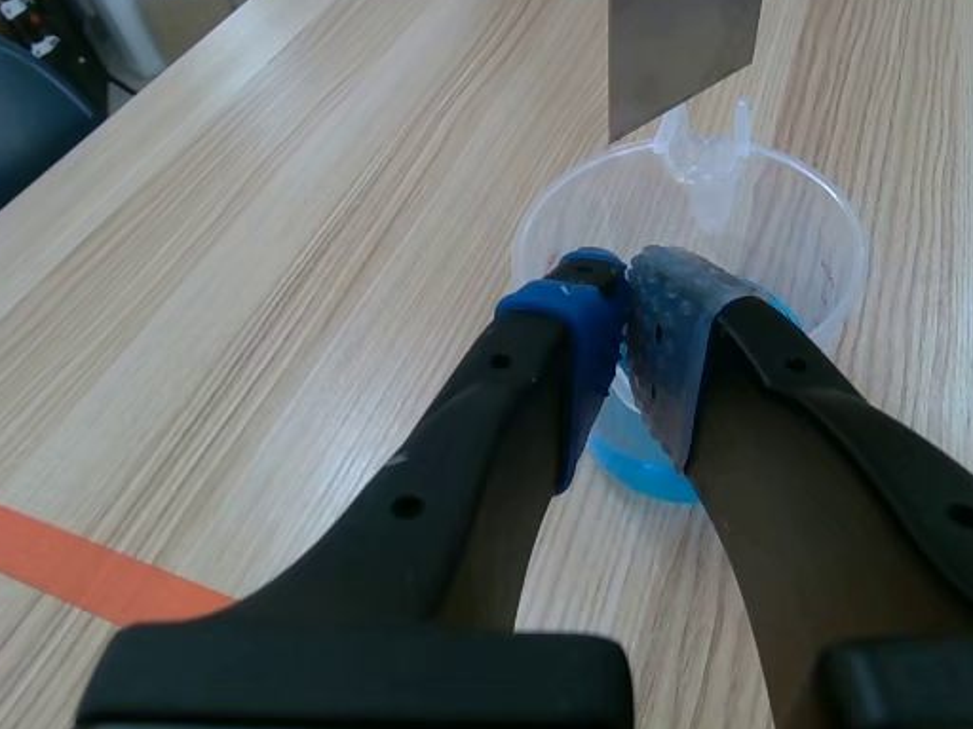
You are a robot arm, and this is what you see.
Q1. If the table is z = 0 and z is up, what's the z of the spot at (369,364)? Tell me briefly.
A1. It's 0mm up.

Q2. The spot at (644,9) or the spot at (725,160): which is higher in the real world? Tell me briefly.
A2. The spot at (644,9) is higher.

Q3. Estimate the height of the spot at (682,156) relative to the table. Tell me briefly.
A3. It's 80mm up.

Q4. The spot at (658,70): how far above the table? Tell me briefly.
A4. It's 144mm up.

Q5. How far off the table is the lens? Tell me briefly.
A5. It's 230mm up.

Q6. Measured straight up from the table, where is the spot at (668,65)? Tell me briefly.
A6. Its height is 144mm.

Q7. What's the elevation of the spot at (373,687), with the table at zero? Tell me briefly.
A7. Its height is 182mm.

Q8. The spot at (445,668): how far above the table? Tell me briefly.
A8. It's 181mm up.

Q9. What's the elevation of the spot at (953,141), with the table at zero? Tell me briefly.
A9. Its height is 0mm.

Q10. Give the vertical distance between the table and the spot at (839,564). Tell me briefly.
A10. Its height is 150mm.

